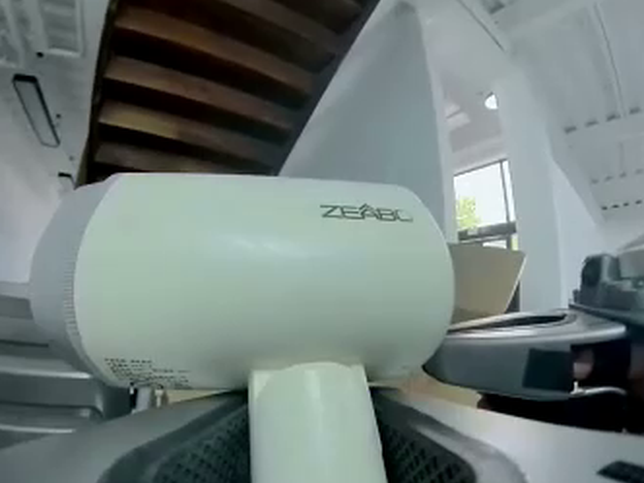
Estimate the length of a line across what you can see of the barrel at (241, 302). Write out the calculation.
Actual size ~ 6.6 cm
Edge pixels: (240, 387), (244, 176)
Apparent size = sqrt((244 - 240)**2 + (387 - 176)**2) = 211 px
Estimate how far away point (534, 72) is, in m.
1.706
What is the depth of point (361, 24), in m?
1.371
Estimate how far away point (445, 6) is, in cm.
117.2
